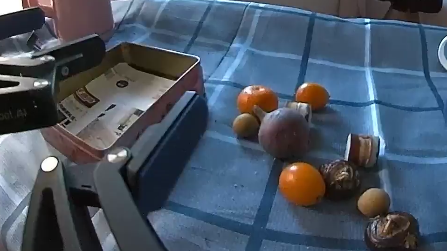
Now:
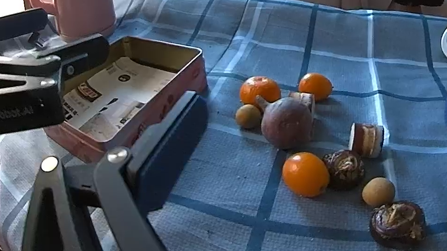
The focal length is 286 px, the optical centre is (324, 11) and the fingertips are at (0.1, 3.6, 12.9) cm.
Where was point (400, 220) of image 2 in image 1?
[394, 230]
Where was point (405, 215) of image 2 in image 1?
[400, 225]
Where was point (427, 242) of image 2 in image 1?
out of view
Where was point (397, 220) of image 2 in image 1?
[391, 230]
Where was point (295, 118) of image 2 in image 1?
[292, 128]
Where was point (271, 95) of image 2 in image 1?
[268, 105]
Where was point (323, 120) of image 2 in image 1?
[319, 129]
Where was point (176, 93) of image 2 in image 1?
[174, 100]
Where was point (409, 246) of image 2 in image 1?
out of view
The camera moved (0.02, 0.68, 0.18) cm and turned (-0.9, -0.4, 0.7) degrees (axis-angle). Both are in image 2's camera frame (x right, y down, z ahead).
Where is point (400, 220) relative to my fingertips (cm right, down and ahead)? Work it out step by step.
Match in image 1: (394, 230)
Lens distortion: too large to triangulate
Estimated depth ≈ 16.0 cm
Right of the camera ≈ 5.5 cm
Down from the camera ≈ 15.0 cm
From the fingertips = (right, down, depth) − fingertips = (5.5, 15.0, 16.0) − (0.1, 3.6, 12.9) = (5.4, 11.4, 3.1) cm
If I closed now, would that point be between the fingertips? no
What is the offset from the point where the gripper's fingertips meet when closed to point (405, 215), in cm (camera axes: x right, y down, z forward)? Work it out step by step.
Match in image 1: (400, 225)
Lens distortion: too large to triangulate
Estimated depth ≈ 16.3 cm
Right of the camera ≈ 6.0 cm
Down from the camera ≈ 14.9 cm
From the fingertips = (right, down, depth) − fingertips = (6.0, 14.9, 16.3) − (0.1, 3.6, 12.9) = (5.9, 11.3, 3.4) cm
If I closed now, would that point be between the fingertips? no
